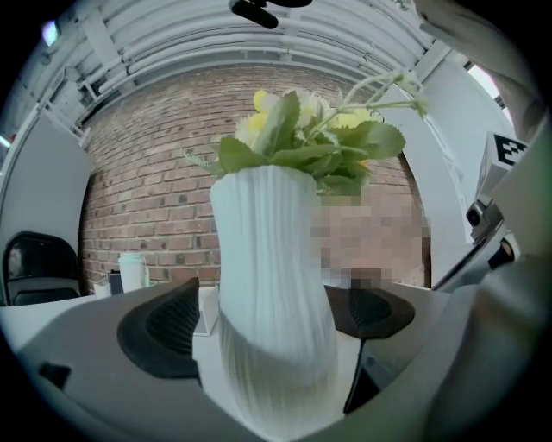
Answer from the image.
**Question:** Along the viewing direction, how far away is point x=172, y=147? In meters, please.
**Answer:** 0.504 m or so.

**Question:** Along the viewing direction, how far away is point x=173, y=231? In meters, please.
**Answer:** 0.439 m or so.

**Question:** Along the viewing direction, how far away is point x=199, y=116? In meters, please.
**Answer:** 0.557 m or so.

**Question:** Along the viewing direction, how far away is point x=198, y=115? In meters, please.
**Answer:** 0.559 m or so.

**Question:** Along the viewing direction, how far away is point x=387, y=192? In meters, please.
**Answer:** 0.618 m or so.

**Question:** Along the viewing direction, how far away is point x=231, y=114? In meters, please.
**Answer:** 0.583 m or so.

